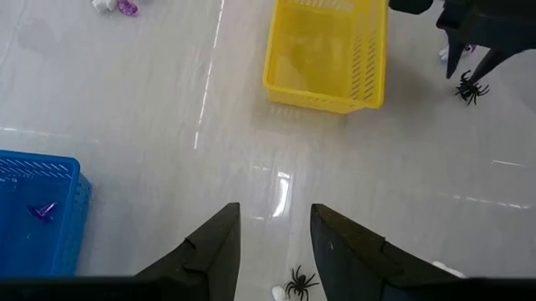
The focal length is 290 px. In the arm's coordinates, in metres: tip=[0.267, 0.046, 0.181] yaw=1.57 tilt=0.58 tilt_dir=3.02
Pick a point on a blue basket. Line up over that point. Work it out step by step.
Blue basket: pixel (13, 212)
Going straight down, the gripper lands at: (247, 226)
Error right in the picture ≈ -0.220 m
Error up in the picture ≈ 0.012 m
Picture right, in the arm's axes = (cos(yaw), sin(yaw)) = (cos(1.57), sin(1.57)) = (0.001, 1.000)
Picture up, in the arm's axes = (-sin(yaw), cos(yaw)) = (-1.000, 0.001)
Move = error right * picture right + error up * picture up = -0.220 * (0.001, 1.000) + 0.012 * (-1.000, 0.001) = (-0.012, -0.220) m
Goal = tip + move = (0.267, 0.046) + (-0.012, -0.220) = (0.255, -0.174) m
Length of the move = sqrt((-0.012)^2 + (-0.220)^2) = 0.220 m
Lined up already (within 0.02 m)? 0.220 >= 0.02, so no
